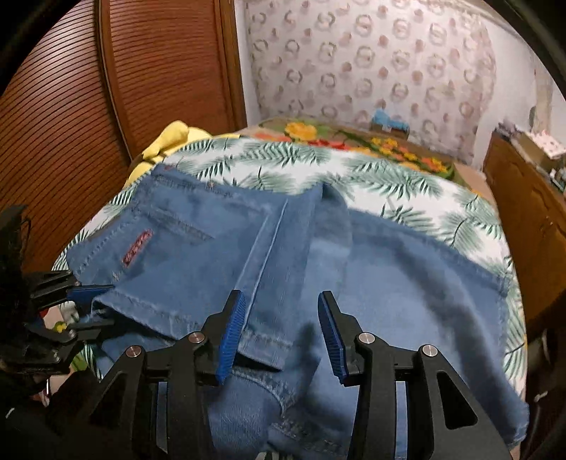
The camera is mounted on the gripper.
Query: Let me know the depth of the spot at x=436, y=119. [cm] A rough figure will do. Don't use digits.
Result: One hundred twenty-nine centimetres.
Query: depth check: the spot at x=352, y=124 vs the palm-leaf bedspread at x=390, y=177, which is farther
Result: The spot at x=352, y=124.
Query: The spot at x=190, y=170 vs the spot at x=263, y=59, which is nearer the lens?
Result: The spot at x=190, y=170.
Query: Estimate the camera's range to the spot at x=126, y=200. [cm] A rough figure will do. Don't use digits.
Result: Thirty-three centimetres.
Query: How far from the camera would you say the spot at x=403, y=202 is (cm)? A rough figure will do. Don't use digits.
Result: Twenty-seven centimetres.
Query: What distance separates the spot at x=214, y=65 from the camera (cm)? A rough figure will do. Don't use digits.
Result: Eighty-six centimetres.
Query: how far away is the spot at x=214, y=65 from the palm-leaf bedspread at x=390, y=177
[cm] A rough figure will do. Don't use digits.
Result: One hundred fifteen centimetres.
